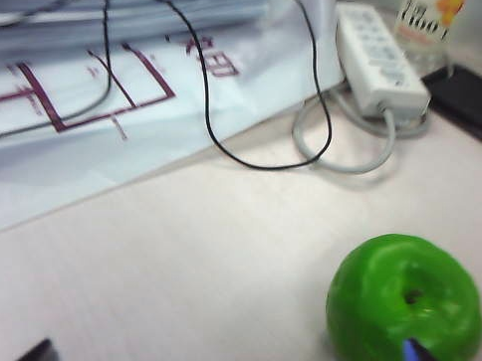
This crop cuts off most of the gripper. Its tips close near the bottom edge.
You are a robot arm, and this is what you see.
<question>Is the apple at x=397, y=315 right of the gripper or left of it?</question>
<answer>Pretty sure it's right.</answer>
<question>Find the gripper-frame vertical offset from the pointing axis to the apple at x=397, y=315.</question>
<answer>It's 89 mm down.</answer>
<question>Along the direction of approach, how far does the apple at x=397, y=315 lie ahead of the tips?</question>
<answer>Still 85 mm.</answer>
